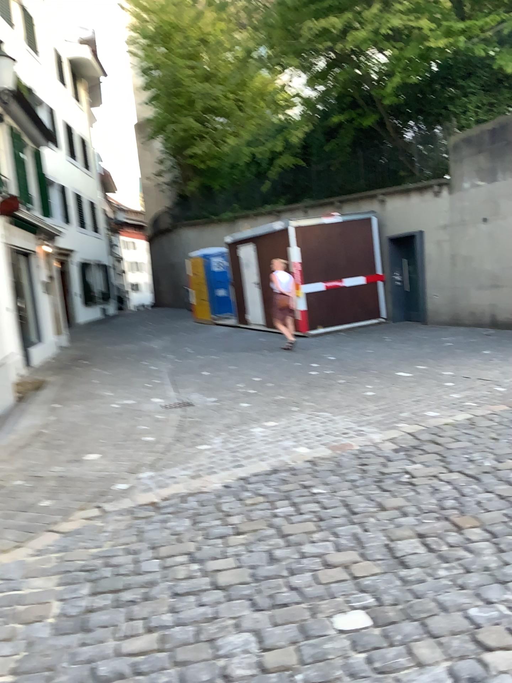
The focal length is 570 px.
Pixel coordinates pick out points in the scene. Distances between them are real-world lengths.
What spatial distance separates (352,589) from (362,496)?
1072mm

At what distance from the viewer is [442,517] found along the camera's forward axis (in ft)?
9.92

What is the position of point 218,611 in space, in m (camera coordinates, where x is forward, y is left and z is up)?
(2.39, 0.15, -1.17)

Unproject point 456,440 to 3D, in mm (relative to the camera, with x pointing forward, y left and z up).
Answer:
(4332, -1536, -810)

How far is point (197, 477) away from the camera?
4.18 m

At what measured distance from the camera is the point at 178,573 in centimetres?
274

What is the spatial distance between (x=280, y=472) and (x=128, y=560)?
1439mm

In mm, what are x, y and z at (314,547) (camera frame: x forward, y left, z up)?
(2873, -303, -1077)

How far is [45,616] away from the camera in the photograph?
2518 mm

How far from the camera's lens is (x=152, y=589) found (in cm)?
262

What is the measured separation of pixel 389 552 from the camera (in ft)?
8.93

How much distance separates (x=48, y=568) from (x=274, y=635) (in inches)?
54.8

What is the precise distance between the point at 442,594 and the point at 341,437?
97.0 inches

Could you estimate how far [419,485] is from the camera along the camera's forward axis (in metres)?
3.52

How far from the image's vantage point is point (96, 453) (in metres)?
4.97

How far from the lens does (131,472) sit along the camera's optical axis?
4426 millimetres
